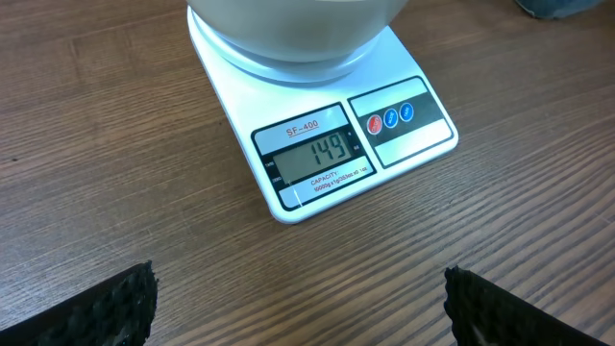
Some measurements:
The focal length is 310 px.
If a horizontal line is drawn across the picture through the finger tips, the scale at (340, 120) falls above it.
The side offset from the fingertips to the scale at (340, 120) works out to 2 cm to the right.
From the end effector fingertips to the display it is 12 cm.
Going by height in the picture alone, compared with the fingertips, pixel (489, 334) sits lower.
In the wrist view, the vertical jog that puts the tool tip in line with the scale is 1 cm up.
